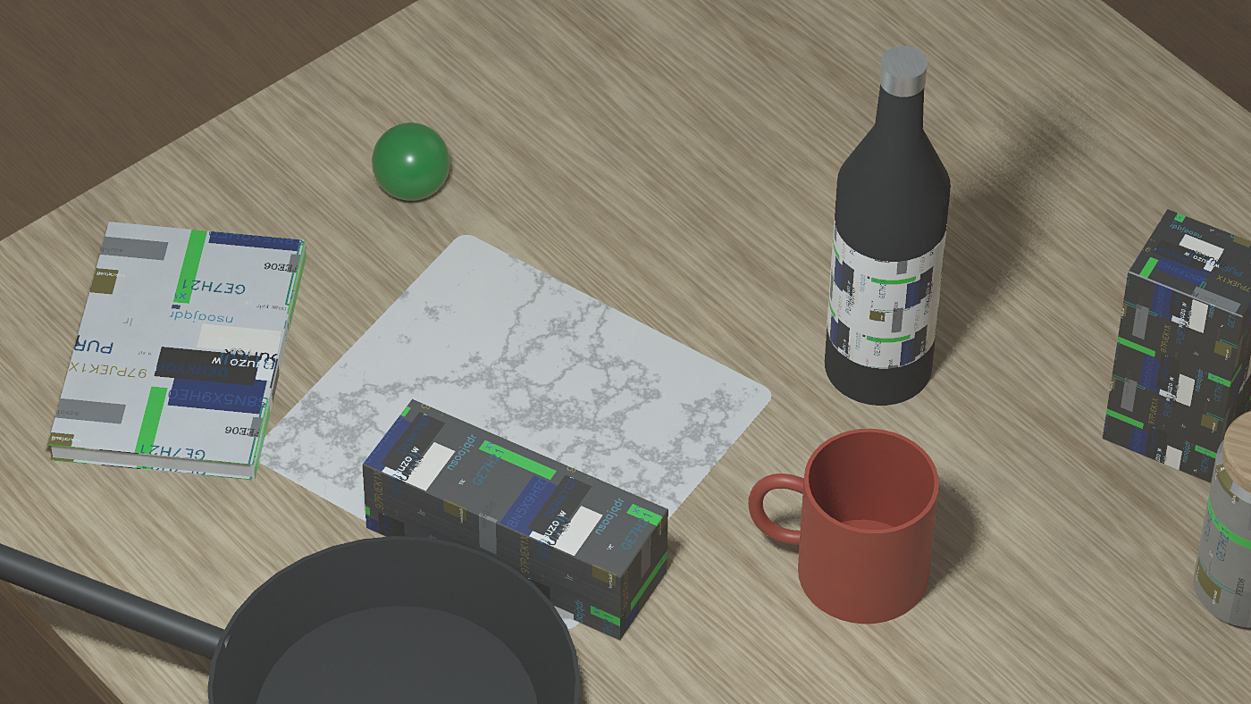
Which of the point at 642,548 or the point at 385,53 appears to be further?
the point at 385,53

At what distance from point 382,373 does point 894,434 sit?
386 millimetres

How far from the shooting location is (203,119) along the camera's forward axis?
395.6 cm

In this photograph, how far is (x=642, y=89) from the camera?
3008 millimetres

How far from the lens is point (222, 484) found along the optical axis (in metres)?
2.758

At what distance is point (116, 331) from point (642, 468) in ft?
1.261

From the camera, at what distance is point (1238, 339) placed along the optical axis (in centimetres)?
265.0

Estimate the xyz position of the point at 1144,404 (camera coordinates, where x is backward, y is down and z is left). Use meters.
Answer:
(-2.742, 0.036, -0.353)

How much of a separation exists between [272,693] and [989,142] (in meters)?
0.712

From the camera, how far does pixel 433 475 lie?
8.775 feet

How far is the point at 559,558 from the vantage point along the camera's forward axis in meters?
2.641

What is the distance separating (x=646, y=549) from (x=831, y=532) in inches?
4.86

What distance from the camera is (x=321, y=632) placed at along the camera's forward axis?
2671 mm

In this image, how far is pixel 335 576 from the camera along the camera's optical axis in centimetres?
267.0

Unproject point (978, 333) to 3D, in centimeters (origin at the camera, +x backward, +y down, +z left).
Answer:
(-285.3, -1.3, -25.0)

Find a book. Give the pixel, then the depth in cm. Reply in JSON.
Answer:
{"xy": [179, 351], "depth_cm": 281.3}

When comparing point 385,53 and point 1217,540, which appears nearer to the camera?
point 1217,540
